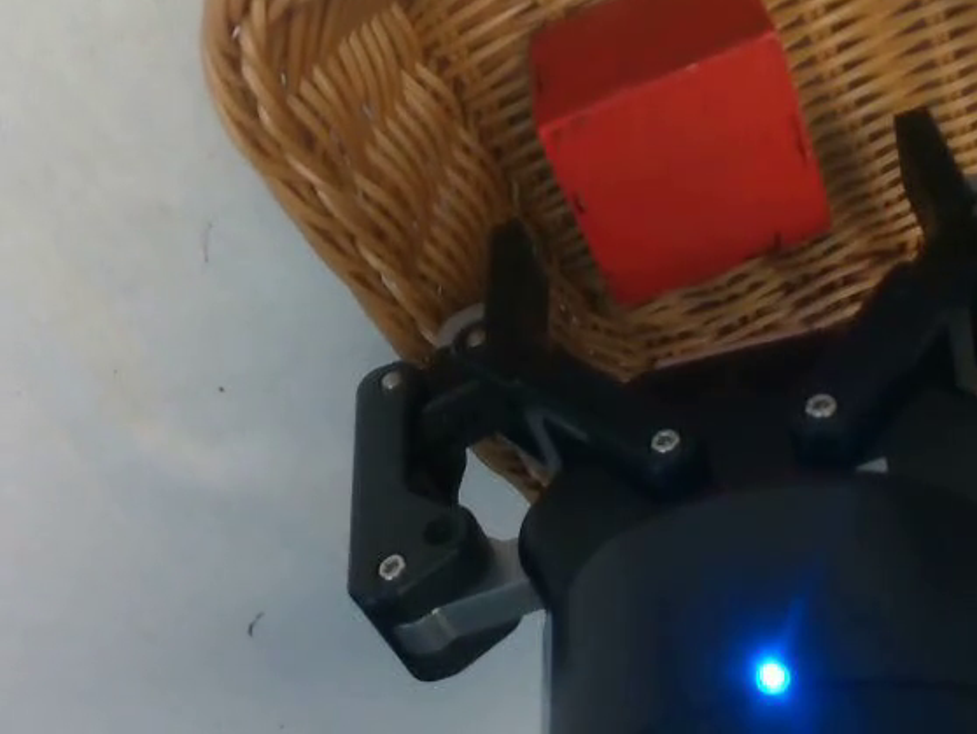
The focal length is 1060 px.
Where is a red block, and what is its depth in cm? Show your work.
Location: (671, 125)
Edges: (558, 178), (792, 83)
Size in pixels = √((792 − 558)² + (178 − 83)²) = 253 px
Actual size ≈ 4.9 cm
Distance from the camera = focal length × actual size ÷ size in pixels = 1060 × 4.9 ÷ 253 = 20.5 cm
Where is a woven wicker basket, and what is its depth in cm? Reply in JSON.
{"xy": [372, 16], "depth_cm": 23.5}
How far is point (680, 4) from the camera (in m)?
0.23
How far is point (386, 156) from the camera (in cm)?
23.8
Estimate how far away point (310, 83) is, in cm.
21.6
